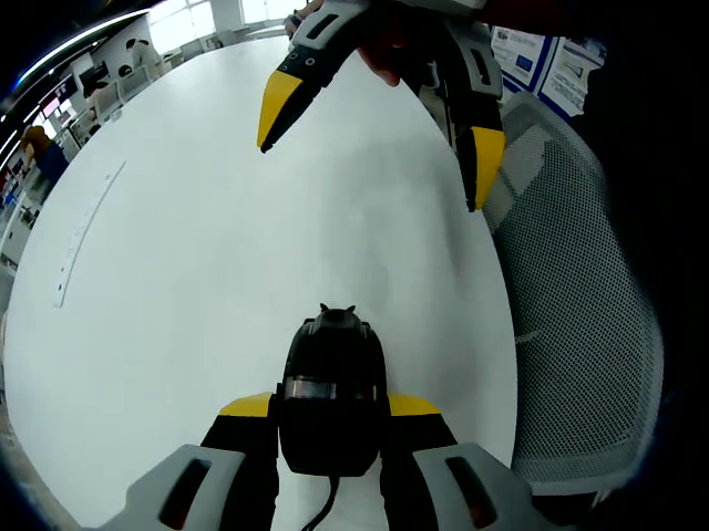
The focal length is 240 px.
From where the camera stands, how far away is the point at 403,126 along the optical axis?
29.6 centimetres

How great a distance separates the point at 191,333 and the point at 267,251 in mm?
99

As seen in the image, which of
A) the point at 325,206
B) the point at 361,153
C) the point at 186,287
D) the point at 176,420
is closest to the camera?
the point at 176,420

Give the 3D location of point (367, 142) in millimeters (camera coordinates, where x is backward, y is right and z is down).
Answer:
(-271, 36, -185)

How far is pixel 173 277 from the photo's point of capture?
18.6 centimetres

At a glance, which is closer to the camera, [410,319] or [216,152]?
[410,319]

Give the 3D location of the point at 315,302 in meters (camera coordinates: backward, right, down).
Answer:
(-0.184, -0.020, 0.017)

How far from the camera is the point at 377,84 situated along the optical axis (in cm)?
37.6

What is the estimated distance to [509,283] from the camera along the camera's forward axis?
0.222 m

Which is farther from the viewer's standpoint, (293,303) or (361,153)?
(361,153)

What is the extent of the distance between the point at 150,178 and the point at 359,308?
1.169 ft

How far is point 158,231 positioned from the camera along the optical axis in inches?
8.11

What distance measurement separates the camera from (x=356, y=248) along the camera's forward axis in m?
0.205

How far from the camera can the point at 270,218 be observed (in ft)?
0.703

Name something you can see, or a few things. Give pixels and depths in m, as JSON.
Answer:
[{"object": "tape measure", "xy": [334, 377], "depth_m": 0.087}]

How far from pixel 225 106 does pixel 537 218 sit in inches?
21.37

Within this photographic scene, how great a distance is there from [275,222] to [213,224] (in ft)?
0.223

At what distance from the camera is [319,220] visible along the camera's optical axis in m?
0.215
